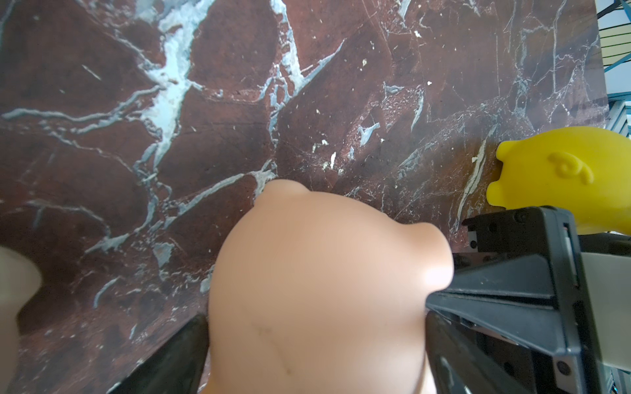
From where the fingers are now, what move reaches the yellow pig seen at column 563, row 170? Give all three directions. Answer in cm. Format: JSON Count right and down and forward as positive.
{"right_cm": 21.6, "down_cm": -2.0, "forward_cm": 11.8}
